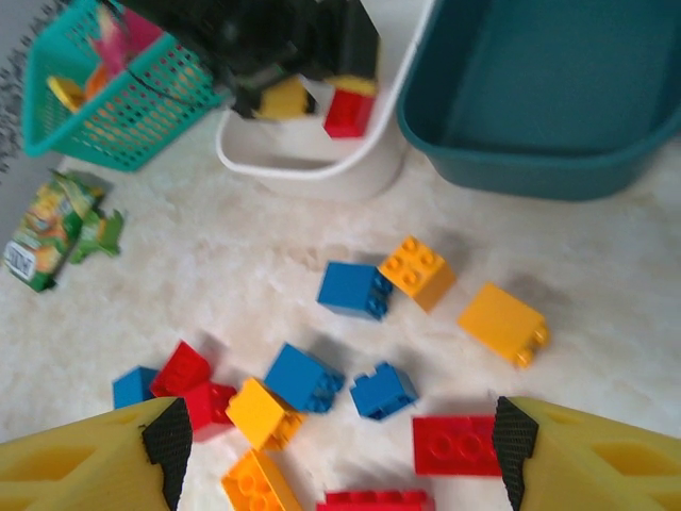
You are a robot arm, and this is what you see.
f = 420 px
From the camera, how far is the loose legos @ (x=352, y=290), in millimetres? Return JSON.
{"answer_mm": 285}

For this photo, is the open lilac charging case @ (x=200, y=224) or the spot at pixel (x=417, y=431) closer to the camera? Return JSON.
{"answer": null}

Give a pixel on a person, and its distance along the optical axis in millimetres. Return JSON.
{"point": null, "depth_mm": null}

